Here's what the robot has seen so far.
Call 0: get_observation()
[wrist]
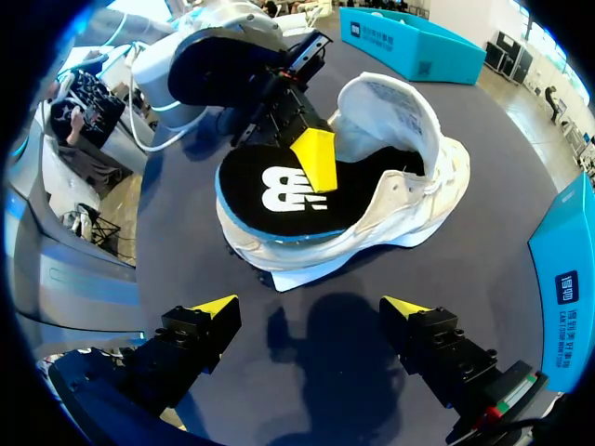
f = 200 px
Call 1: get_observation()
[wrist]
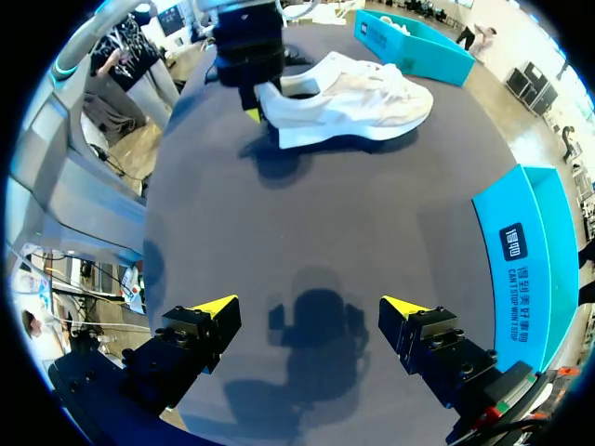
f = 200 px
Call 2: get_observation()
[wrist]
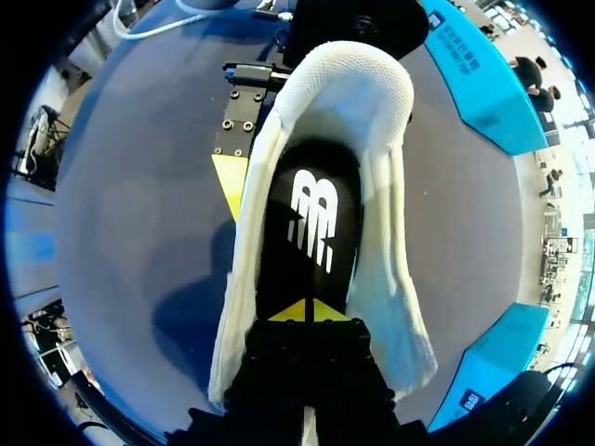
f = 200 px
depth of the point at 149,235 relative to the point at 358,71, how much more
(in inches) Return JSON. {"result_in": 3.2}
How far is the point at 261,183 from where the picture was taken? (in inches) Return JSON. {"result_in": 2.7}
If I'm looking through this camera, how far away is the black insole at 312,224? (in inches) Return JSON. {"result_in": 4.5}
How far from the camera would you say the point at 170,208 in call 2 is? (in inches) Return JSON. {"result_in": 5.2}
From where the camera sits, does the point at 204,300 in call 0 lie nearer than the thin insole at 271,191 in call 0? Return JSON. {"result": false}
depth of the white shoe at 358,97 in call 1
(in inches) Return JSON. {"result_in": 9.1}
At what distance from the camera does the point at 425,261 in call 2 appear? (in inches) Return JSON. {"result_in": 7.4}
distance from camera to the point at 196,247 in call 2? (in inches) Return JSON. {"result_in": 5.4}
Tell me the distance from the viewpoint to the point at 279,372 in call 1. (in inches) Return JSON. {"result_in": 8.8}
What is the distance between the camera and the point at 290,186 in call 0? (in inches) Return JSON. {"result_in": 4.4}
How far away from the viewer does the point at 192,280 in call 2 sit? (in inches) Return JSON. {"result_in": 5.3}
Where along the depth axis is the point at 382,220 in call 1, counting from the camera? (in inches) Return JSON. {"result_in": 10.9}
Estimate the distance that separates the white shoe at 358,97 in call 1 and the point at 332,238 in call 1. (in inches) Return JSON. {"result_in": 8.4}
